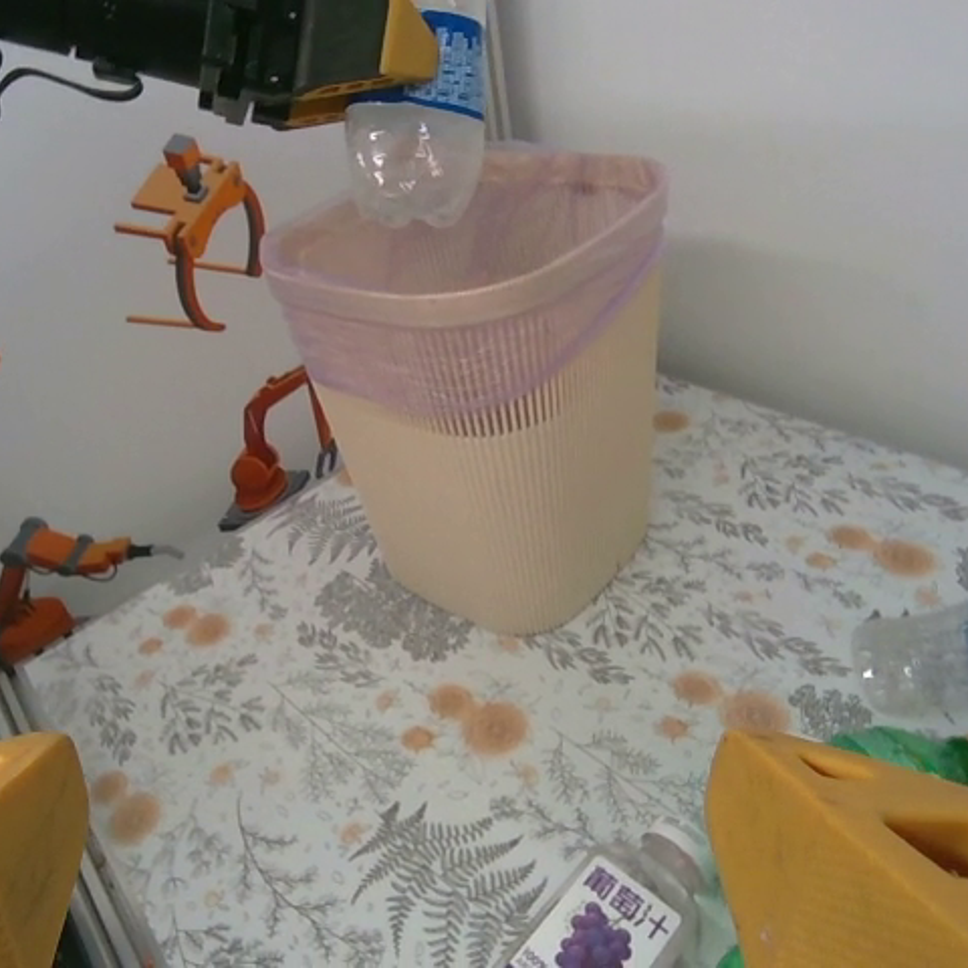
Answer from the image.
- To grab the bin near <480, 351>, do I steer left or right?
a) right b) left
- a) right
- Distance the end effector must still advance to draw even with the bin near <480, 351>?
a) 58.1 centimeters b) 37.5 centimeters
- b) 37.5 centimeters
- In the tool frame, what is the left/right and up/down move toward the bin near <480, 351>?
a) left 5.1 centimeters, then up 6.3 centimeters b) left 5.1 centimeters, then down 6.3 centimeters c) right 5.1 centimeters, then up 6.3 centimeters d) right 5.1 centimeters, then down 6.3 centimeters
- d) right 5.1 centimeters, then down 6.3 centimeters
